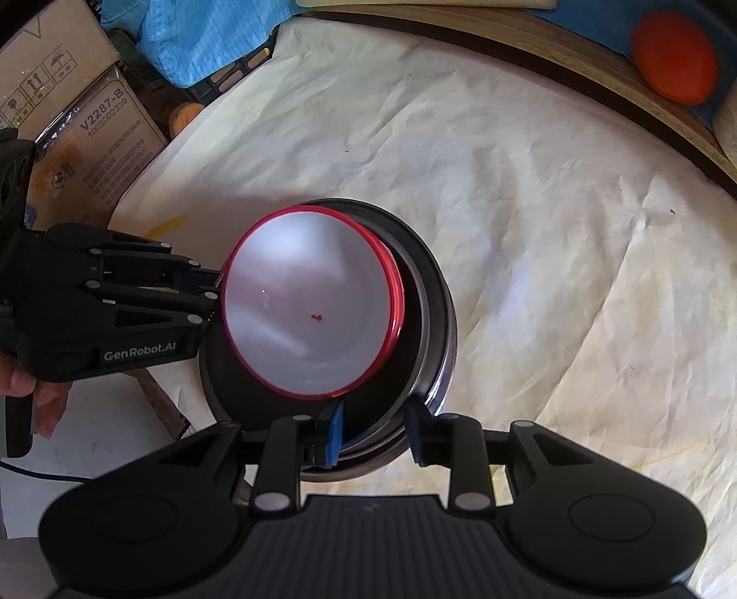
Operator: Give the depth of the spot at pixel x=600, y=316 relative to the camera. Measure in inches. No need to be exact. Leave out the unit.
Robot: 7
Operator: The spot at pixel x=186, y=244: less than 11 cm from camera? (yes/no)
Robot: no
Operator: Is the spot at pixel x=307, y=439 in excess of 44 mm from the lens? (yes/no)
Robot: yes
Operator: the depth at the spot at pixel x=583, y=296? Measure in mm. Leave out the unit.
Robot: 192
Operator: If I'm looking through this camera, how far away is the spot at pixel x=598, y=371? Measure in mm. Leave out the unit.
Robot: 180
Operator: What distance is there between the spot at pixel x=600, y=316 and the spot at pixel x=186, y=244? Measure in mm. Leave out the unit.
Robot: 324
